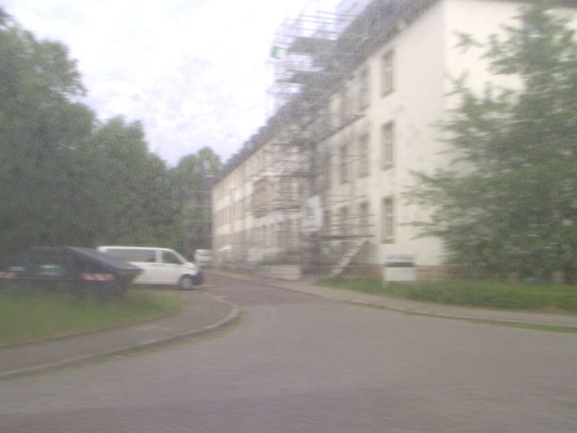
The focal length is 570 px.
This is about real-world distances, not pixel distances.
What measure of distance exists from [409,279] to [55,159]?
1084 inches

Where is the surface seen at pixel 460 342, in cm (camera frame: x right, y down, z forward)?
(304, 217, 1028)

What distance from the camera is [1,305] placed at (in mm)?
10713

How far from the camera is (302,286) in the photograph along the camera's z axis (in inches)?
1118

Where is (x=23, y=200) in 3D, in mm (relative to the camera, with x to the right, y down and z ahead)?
(-18037, -1064, 38066)

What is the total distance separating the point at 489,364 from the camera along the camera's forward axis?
805 cm

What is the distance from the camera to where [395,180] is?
91.7 feet

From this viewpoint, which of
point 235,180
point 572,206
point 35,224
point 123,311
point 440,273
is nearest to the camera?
point 123,311

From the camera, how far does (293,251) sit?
4456 centimetres

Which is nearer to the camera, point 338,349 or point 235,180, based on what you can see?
point 338,349

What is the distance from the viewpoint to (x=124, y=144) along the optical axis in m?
56.1

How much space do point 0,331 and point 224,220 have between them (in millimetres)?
67817

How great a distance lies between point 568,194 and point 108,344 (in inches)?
537

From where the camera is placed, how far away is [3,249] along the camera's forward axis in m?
41.3

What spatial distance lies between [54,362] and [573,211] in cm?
1633

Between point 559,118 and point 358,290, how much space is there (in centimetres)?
951

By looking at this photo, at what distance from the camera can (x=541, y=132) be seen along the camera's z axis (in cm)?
1874

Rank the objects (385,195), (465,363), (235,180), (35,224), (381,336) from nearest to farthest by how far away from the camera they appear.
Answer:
(465,363), (381,336), (385,195), (35,224), (235,180)

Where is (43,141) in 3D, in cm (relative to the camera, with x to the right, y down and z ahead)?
(-1846, -543, 4253)

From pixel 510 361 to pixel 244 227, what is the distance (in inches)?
2194

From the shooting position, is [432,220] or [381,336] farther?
[432,220]

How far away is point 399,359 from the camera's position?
8381 millimetres

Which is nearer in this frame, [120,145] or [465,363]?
[465,363]
